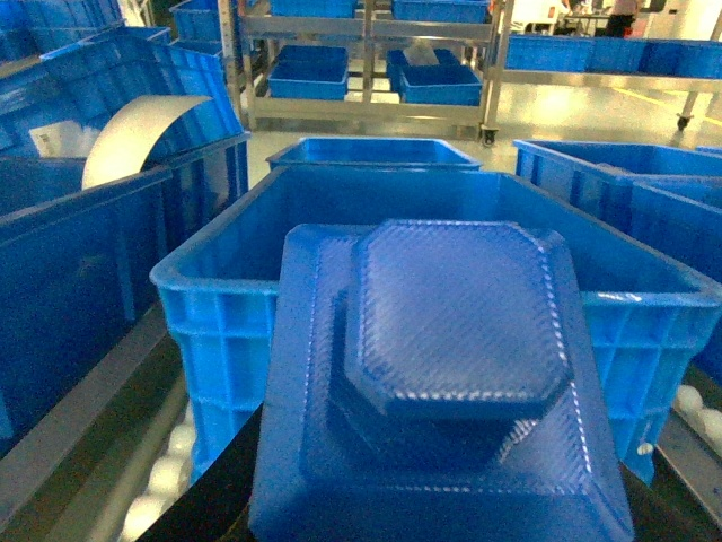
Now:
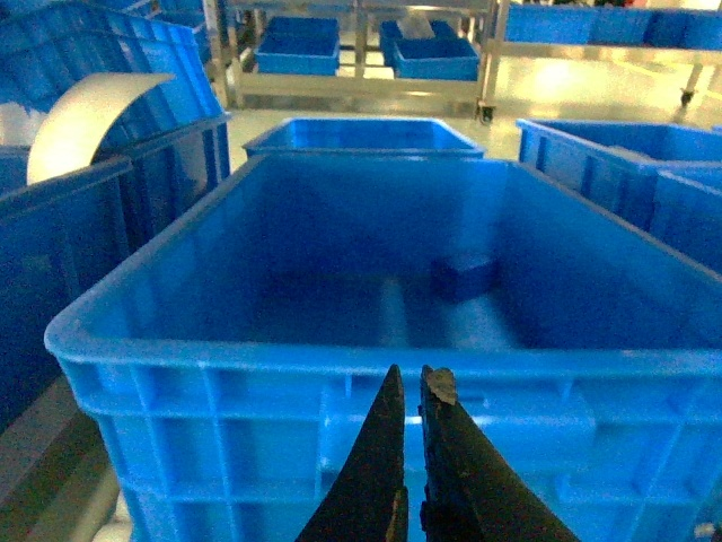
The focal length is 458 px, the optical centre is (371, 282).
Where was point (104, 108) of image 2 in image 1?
[152, 125]
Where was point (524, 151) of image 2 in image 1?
[520, 168]
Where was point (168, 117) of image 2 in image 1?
[199, 135]
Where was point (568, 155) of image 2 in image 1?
[558, 170]
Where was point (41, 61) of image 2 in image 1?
[96, 85]
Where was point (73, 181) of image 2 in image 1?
[128, 184]
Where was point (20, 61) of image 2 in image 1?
[79, 85]
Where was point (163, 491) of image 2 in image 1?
[226, 401]
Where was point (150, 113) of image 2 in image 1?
[185, 130]
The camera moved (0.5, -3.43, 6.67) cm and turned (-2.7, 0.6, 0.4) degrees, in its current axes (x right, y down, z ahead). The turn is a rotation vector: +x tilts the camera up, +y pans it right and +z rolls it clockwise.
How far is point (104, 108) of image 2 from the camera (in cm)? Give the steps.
In image 1: (152, 125)
Lens distortion: small
With the camera's turn undone = (152, 125) rotated by (2.7, -0.6, -0.4) degrees = (141, 101)
Parallax in x = 141 − 104 = 37 px
Pixels from centre = 141 − 371 = -230 px
Depth = (focal length × move right − pixels from centre × move ahead) / parallax = (458 × 0.5 − (-230) × 6.67) / 37 = (229 − (-1534.1)) / 37 = 1763.1 / 37 = 47.7 cm
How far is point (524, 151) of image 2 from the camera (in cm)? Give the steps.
In image 1: (520, 168)
Lens distortion: small
With the camera's turn undone = (520, 168) rotated by (2.7, -0.6, -0.4) degrees = (516, 144)
Parallax in x = 516 − 524 = -8 px, too small to triangulate
Depth ≈ 92.8 cm
